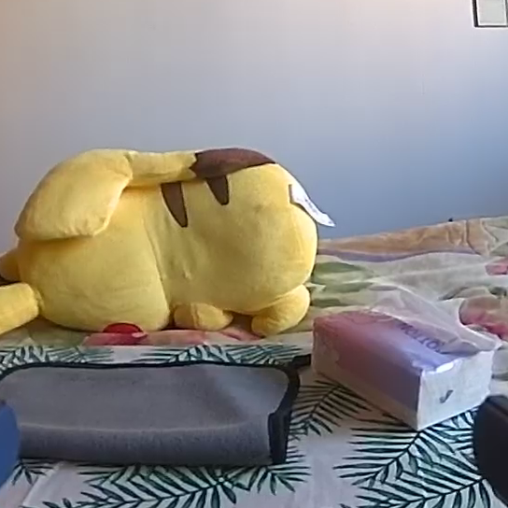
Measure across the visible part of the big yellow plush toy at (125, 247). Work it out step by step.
Actual span ≈ 21.0 cm
Opposite edges: (122, 150), (128, 322)
Span in pixels = √((128 - 122)² + (322 - 150)²) = 172 px
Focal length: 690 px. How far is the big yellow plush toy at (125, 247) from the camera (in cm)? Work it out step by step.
Distance from the camera = focal length × actual span / span in pixels = 690 × 21.0 / 172 = 84.2 cm
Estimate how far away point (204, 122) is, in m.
1.80
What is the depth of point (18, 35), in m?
1.78
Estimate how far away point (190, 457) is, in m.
0.49
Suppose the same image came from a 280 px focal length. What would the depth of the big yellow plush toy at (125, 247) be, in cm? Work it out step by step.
Distance from the camera = focal length × actual span / span in pixels = 280 × 21.0 / 172 = 34.2 cm
